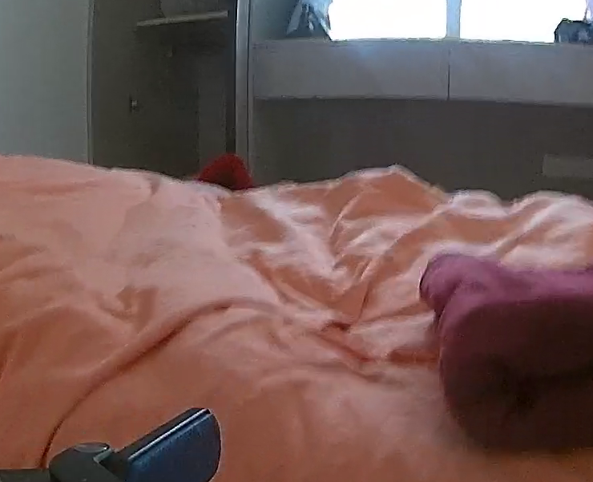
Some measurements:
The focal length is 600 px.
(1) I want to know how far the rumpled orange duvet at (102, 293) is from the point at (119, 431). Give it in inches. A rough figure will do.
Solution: 6 inches
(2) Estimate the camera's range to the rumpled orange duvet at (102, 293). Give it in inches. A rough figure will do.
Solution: 17 inches
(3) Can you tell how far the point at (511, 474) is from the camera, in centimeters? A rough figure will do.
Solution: 24 centimeters
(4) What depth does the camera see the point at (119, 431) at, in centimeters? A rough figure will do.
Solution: 30 centimeters
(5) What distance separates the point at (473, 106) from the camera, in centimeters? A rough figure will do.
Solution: 231 centimeters
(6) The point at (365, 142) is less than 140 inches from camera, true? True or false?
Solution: true
